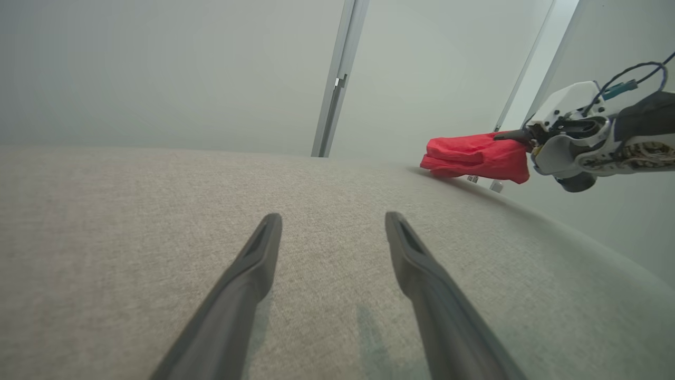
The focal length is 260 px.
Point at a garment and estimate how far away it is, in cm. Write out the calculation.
Location: (474, 159)
Opposite edges: (474, 175), (477, 134)
Size in the image = √((477 − 474)² + (175 − 134)²) = 41 px
True size ≈ 6.6 cm
Depth = focal length × true size ÷ size in the image = 260 × 6.6 ÷ 41 = 41.9 cm
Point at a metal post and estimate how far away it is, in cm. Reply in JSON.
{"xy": [331, 95], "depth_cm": 70.8}
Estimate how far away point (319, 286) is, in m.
0.130
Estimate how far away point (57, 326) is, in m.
0.082
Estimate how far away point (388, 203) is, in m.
0.249
